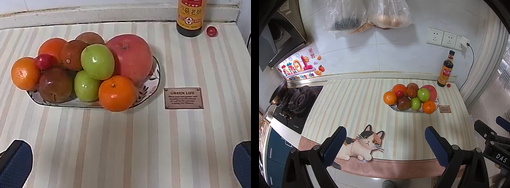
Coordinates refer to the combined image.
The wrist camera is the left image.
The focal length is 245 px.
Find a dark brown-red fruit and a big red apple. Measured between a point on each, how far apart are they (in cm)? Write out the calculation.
Dark brown-red fruit: pixel (55, 85), depth ≈ 41.7 cm
Big red apple: pixel (131, 57), depth ≈ 42.7 cm
Difference across the image ≈ 14.2 cm
Depth difference = 42.7 - 41.7 = 1.0 cm
Distance = √(difference across the image² + depth difference²) = √(14.2² + 1.0²) = 14.2 cm
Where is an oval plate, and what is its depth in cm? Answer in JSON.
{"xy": [155, 81], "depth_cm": 46.3}
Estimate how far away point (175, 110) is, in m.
0.449
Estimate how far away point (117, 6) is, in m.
0.588
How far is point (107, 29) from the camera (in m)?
0.598
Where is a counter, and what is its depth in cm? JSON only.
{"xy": [117, 160], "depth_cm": 39.3}
